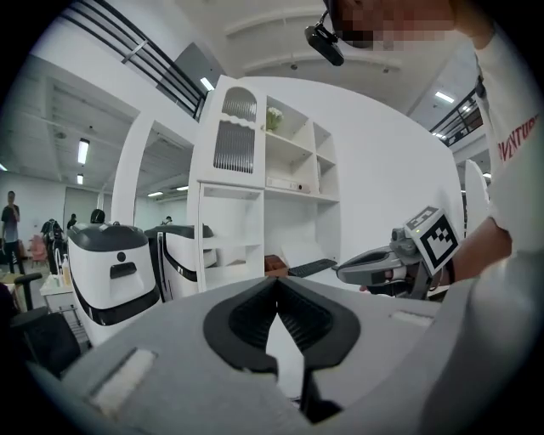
Depth of pixel column 336, row 129 from the viewer?
A: 653 mm B: 981 mm
-> B
Along the viewing direction, how far away is pixel column 201, row 151?
A: 2665 mm B: 810 mm C: 1469 mm D: 446 mm
-> D
What distance separates pixel column 215, row 155 from the camera?
A: 475 mm B: 730 mm
-> A
Pixel column 167, row 183 or pixel column 335, row 263: which one is farther away from the camera?
A: pixel column 335, row 263 B: pixel column 167, row 183
-> B
Now find how far pixel column 365, row 167 is from pixel column 336, row 129.
A: 483 mm B: 678 mm
-> A
Measure pixel column 167, row 183 to pixel column 215, row 155, straight line.
A: 8719 mm B: 16225 mm C: 4686 mm D: 2518 mm
-> C
If I'm looking through this camera, how far away is pixel column 243, row 149?
A: 343 mm B: 854 mm C: 1348 mm D: 542 mm
-> D
Calculate the distance from pixel column 335, row 263 to pixel column 201, row 151.
A: 2050 mm B: 3846 mm C: 1093 mm
-> C
